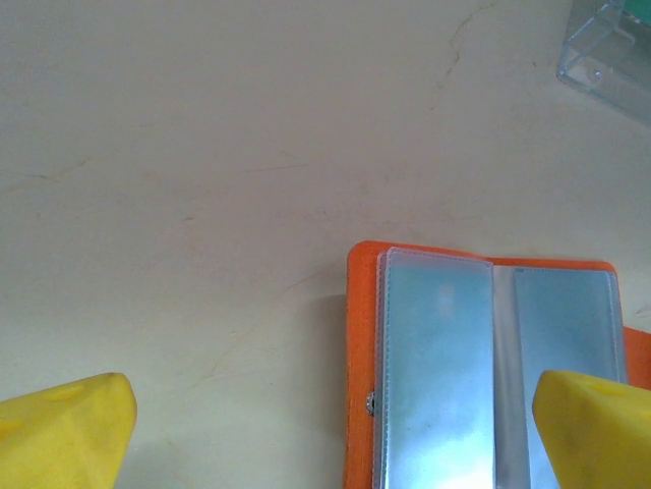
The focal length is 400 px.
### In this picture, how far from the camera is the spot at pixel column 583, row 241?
~18.9cm

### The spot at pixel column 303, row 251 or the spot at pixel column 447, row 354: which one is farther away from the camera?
The spot at pixel column 303, row 251

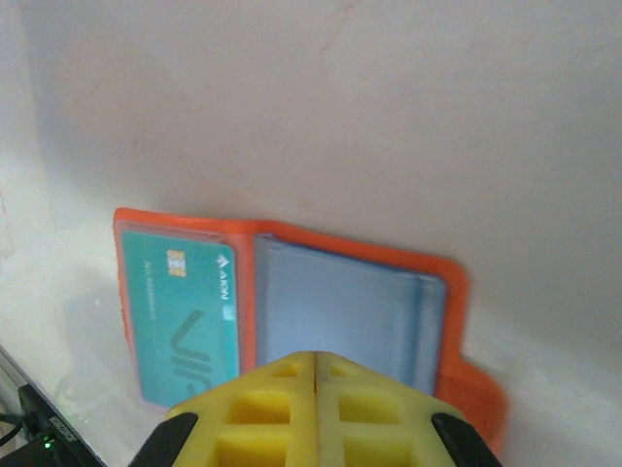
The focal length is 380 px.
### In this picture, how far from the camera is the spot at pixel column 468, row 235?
~10.3cm

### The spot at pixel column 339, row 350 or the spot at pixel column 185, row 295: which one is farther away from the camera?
The spot at pixel column 185, row 295

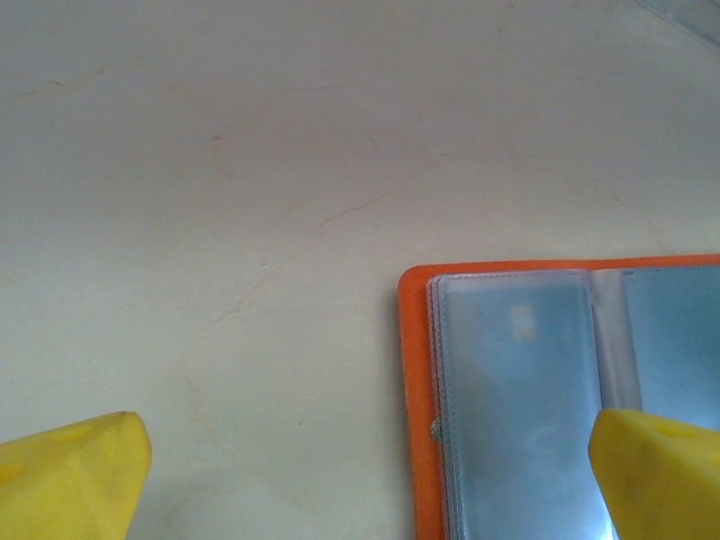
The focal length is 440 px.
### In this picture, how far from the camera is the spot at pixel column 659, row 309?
~16.1cm

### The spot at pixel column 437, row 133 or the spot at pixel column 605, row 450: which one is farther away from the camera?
The spot at pixel column 437, row 133

